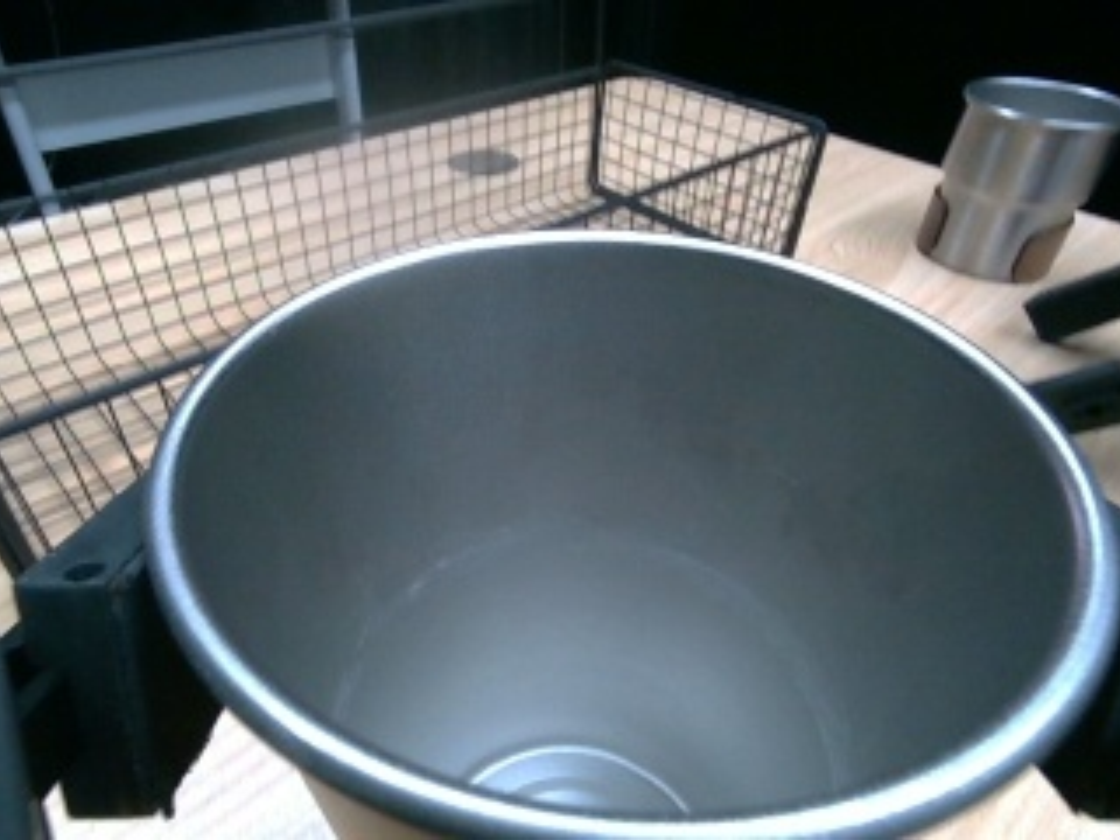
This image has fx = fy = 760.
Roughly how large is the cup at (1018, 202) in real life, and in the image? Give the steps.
Real size: about 11.1 cm
Edge pixels: (994, 278), (1058, 82)
Apparent size = sqrt((1058 - 994)^2 + (278 - 82)^2) = 206 px
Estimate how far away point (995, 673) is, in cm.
6.4
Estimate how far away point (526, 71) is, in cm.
251.8
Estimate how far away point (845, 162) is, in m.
0.537
